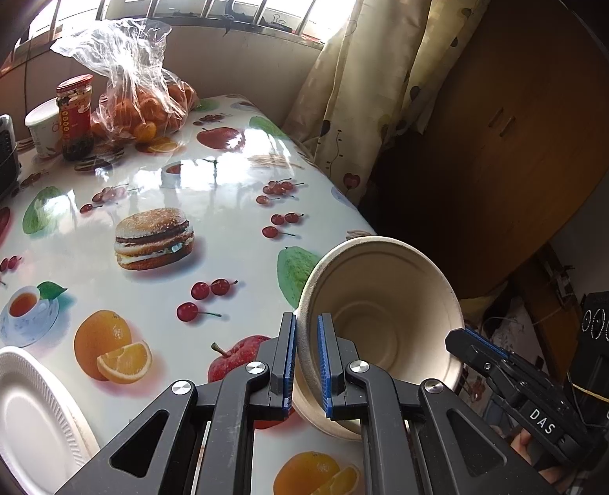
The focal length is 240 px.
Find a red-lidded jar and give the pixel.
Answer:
(74, 113)

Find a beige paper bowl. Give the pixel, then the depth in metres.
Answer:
(382, 309), 0.181 metres

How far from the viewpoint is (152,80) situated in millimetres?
278

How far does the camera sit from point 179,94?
13.16 inches

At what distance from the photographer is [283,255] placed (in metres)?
0.28

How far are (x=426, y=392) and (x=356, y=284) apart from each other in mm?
111

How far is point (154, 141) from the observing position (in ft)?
1.06

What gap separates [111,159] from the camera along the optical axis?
265mm

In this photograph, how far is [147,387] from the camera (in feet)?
0.46

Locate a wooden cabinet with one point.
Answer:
(504, 152)

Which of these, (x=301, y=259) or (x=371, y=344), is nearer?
(x=371, y=344)

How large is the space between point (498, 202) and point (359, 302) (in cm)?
81.2

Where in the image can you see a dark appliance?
(3,152)

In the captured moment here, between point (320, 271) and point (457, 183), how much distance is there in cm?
86.3

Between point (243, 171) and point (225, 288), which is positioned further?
point (243, 171)

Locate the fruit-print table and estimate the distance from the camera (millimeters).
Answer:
[213, 183], 309 millimeters

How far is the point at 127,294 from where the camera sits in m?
0.18

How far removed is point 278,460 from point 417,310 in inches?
6.69

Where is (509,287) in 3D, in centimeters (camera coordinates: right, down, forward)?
(98.2, 17.6, 82.9)

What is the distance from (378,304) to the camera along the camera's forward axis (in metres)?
0.18

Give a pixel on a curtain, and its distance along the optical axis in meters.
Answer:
[347, 93], 0.458 meters

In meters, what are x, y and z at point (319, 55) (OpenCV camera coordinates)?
(0.043, -0.547, 0.526)
